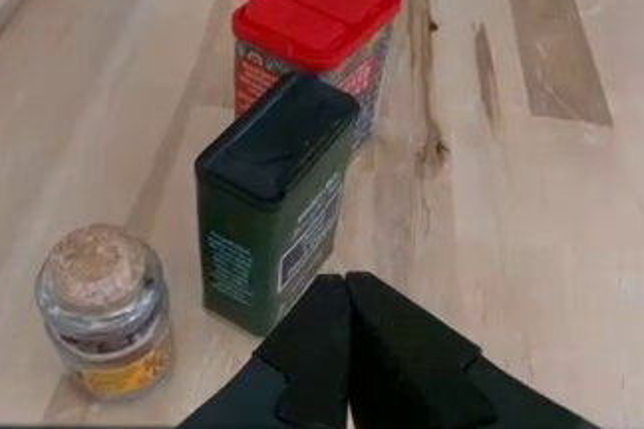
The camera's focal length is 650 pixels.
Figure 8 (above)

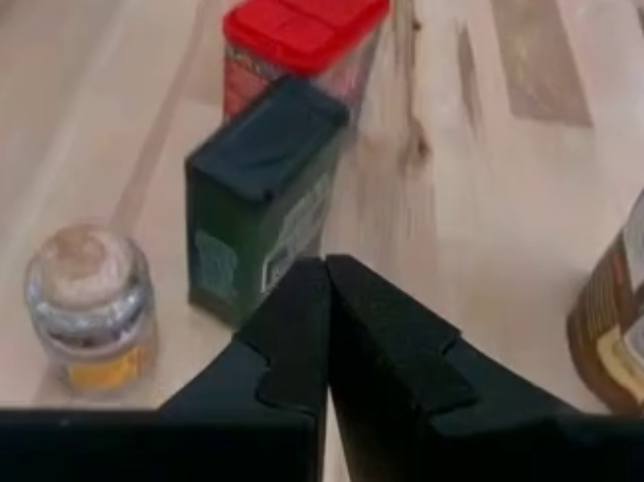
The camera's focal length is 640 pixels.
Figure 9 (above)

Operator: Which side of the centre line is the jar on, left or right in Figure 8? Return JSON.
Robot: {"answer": "left"}
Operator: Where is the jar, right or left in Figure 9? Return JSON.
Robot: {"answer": "left"}
